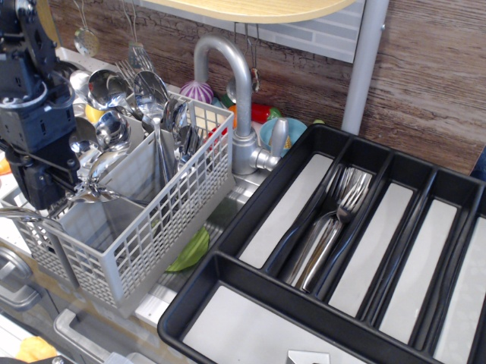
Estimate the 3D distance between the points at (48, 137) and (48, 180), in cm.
3.5
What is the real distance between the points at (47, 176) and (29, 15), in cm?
12.7
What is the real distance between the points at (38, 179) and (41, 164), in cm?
1.2
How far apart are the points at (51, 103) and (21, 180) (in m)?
0.080
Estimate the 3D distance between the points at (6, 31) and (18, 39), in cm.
3.3
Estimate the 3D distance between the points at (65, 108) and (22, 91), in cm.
4.3
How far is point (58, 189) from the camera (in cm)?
39.9
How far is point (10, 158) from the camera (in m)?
0.372
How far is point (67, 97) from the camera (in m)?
0.359
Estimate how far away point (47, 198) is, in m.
0.383
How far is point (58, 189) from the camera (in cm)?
40.0
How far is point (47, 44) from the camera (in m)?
0.327
